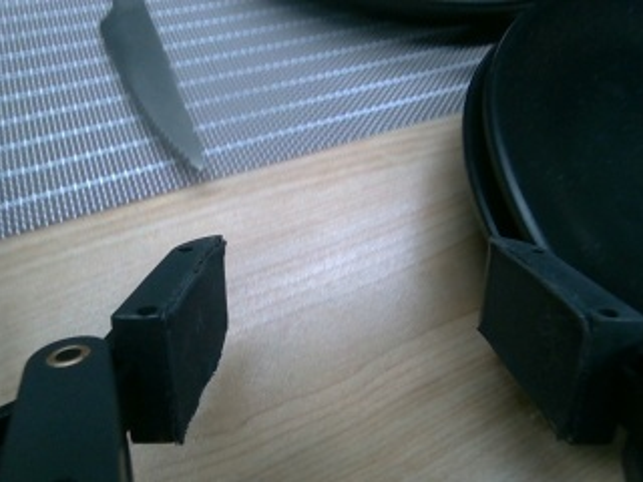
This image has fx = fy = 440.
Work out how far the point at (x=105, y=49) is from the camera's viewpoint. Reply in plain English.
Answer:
The point at (x=105, y=49) sits 6.9 inches from the camera.
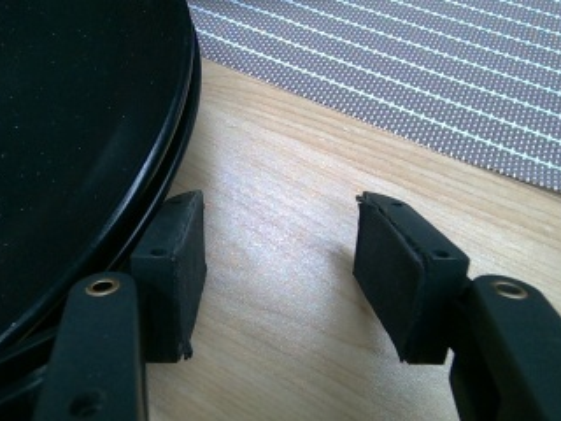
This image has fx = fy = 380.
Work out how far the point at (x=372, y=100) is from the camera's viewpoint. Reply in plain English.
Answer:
The point at (x=372, y=100) sits 5.7 inches from the camera.
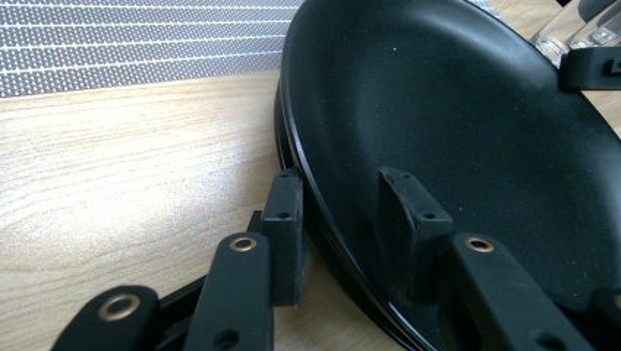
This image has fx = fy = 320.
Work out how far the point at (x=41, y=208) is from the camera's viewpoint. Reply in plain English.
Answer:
The point at (x=41, y=208) sits 4.3 inches from the camera.
